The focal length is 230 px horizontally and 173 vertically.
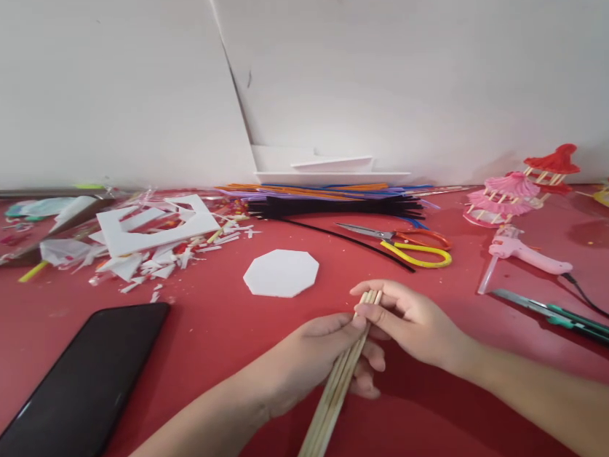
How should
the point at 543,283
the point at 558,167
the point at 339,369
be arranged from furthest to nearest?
the point at 558,167 > the point at 543,283 > the point at 339,369

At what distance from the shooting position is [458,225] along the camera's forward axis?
401 mm

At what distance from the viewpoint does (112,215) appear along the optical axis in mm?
438

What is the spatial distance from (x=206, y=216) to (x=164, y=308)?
205 mm

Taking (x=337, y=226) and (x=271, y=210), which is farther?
(x=271, y=210)

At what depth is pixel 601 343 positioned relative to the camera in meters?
0.205

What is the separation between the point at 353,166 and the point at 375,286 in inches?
11.33

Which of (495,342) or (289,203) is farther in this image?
(289,203)

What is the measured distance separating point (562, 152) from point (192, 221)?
0.702m

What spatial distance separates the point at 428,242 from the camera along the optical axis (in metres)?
0.358

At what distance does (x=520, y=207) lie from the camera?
0.340 metres

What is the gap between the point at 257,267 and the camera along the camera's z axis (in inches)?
13.82

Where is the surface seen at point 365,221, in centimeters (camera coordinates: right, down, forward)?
(11.5, -1.7, 41.9)

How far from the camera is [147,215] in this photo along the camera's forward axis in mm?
450

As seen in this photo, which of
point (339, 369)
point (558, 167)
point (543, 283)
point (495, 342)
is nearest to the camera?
point (339, 369)

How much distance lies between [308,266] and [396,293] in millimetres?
150

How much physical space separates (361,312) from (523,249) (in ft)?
1.017

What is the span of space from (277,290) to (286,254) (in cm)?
7.7

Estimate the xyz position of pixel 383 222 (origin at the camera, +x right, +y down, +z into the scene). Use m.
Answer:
(0.150, -0.015, 0.417)

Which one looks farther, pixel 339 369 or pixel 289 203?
pixel 289 203

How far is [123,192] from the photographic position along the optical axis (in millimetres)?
552

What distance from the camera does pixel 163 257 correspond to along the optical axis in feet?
1.241

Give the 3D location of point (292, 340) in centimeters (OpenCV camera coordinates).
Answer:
(-0.8, 12.4, 19.8)
